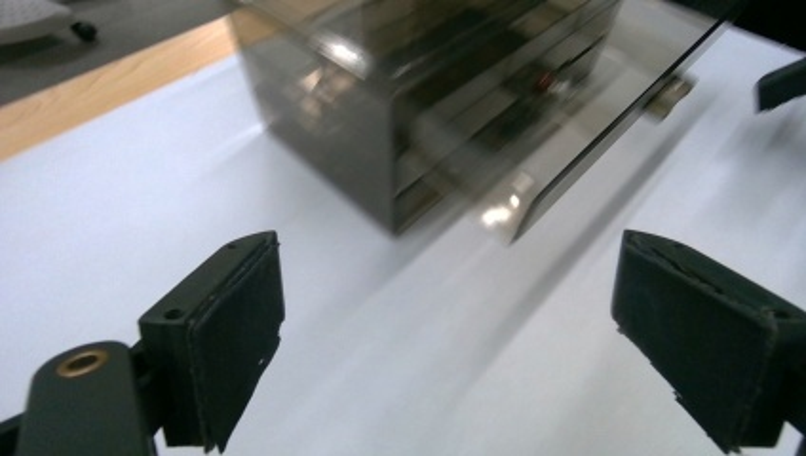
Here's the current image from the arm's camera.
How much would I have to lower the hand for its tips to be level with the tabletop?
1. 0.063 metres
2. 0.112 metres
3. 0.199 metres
2
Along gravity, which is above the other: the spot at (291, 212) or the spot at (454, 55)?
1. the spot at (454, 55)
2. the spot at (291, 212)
1
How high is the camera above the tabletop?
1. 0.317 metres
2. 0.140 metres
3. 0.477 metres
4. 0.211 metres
4
